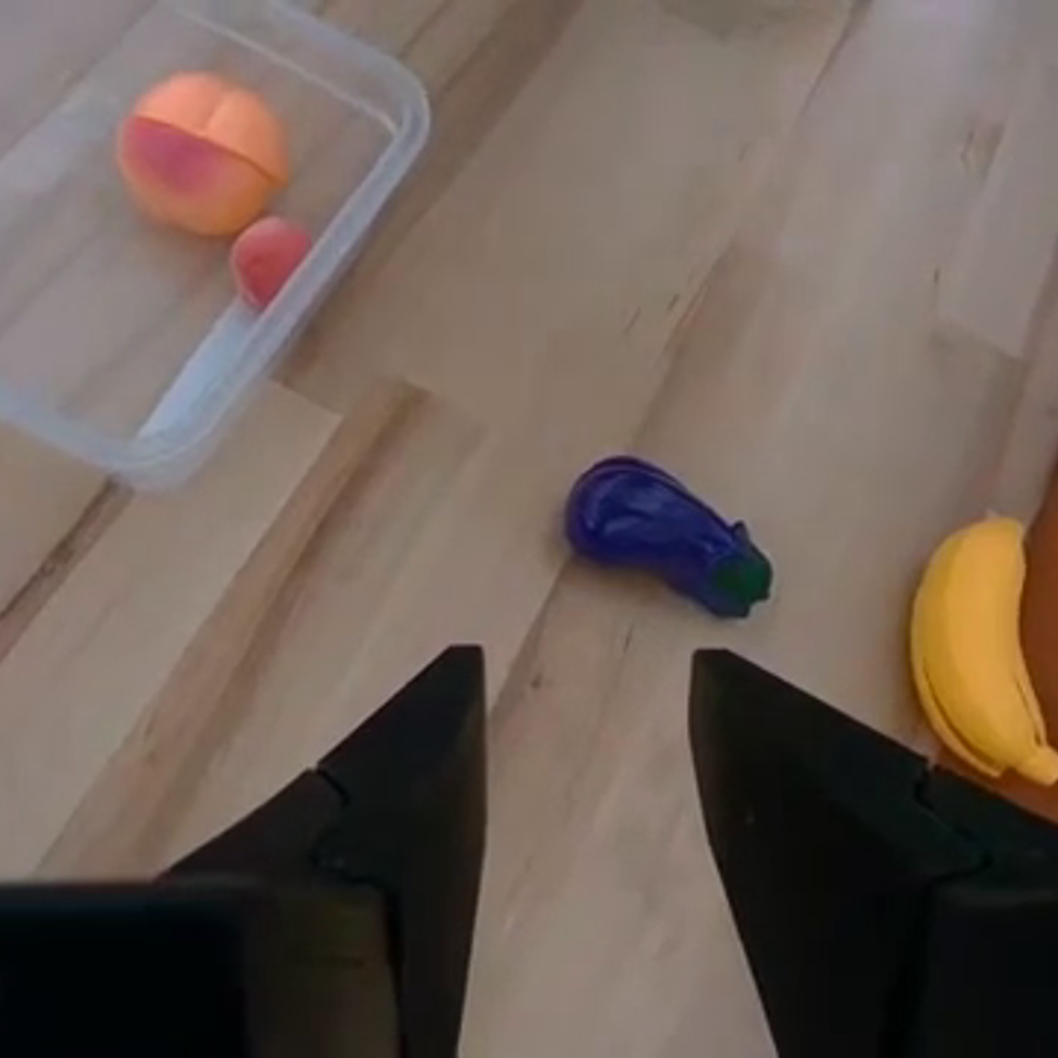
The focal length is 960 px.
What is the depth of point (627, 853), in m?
0.299
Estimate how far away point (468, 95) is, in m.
0.394
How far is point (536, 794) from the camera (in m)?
0.299
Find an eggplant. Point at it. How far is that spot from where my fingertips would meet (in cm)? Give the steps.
Where the fingertips would meet: at (594, 706), depth ≈ 11.0 cm
Eggplant: at (665, 533), depth ≈ 31.2 cm
Ahead = object depth - fingertip depth = 31.2 - 11.0 = 20.2 cm
Right of the fingertips ≈ 4.2 cm
Down from the fingertips ≈ -2.1 cm
Distance = √(ahead² + right² + down²) = √(20.2² + 4.2² + (-2.1)²) = 20.7 cm
